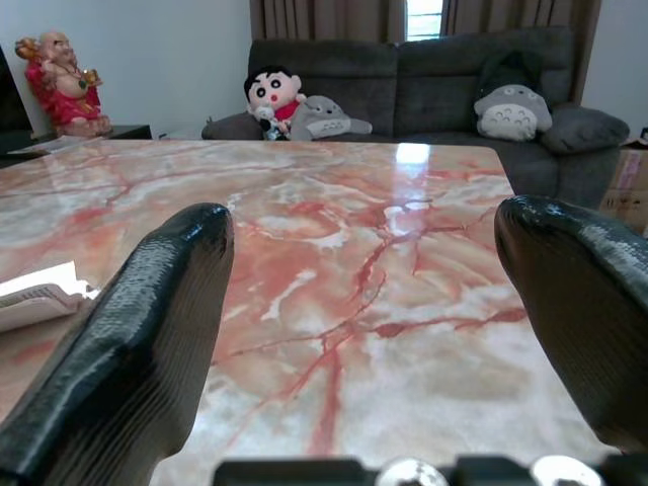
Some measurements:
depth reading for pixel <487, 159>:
25.7 inches
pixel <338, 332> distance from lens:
11.2 inches
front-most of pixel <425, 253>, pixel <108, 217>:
pixel <425, 253>
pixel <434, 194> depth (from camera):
20.3 inches
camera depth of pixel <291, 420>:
8.7 inches
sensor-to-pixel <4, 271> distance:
15.2 inches
